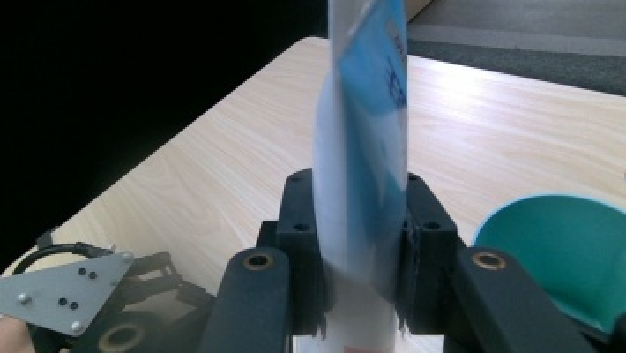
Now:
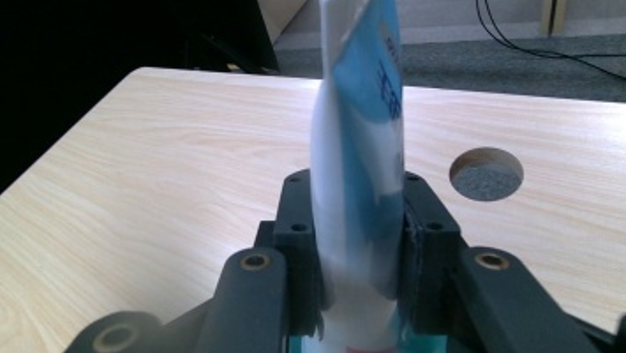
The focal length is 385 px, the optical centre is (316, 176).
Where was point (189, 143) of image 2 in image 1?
hidden
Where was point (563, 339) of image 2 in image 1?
on the gripper
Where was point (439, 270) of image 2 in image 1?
on the gripper
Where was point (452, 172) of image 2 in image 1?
out of view
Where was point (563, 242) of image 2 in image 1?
out of view
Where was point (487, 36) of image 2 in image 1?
out of view
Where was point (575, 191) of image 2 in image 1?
out of view
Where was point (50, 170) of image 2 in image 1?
[232, 110]
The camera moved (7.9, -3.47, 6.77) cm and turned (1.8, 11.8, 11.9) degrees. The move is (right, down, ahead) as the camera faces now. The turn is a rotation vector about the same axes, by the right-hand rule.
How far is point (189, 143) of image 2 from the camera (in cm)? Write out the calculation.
Same point in image 1: hidden, so can't triangulate
Estimated depth ≈ 42.6 cm
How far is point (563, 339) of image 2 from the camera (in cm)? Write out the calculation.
Same point in image 1: it moves with the camera, so can't triangulate
Estimated depth ≈ 5.3 cm
